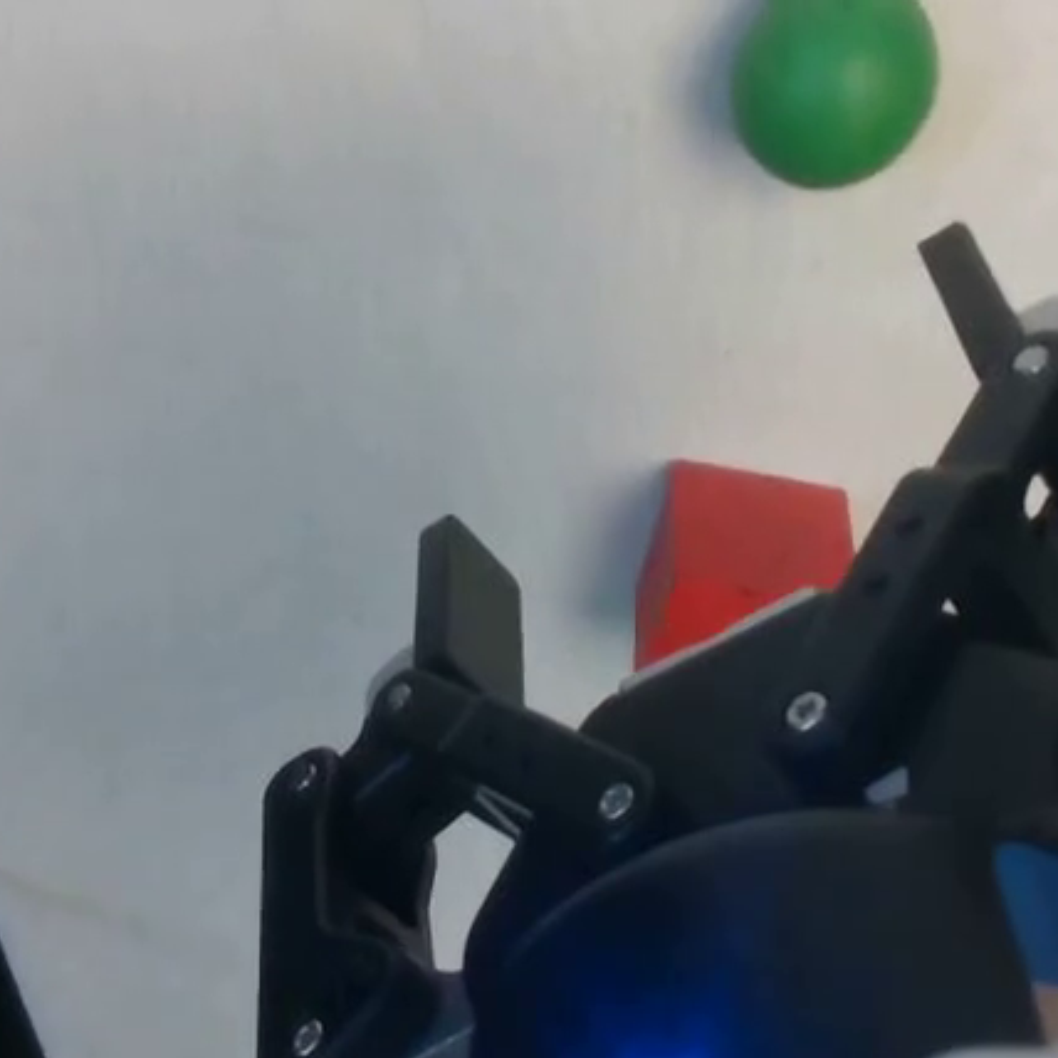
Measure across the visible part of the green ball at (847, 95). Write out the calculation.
Physical size: about 4.2 cm
Endpoints: (730, 95), (935, 95)
Apparent size = 935 - 730 = 205 px
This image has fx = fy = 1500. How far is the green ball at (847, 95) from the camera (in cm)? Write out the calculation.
Depth = focal length * physical size / apparent size = 1500 * 4.2 / 205 = 30.7 cm
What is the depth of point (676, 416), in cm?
40.4
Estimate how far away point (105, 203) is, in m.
0.38
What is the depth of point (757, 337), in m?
0.39
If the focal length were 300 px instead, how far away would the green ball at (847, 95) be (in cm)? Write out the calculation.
Depth = focal length * physical size / apparent size = 300 * 4.2 / 205 = 6.1 cm
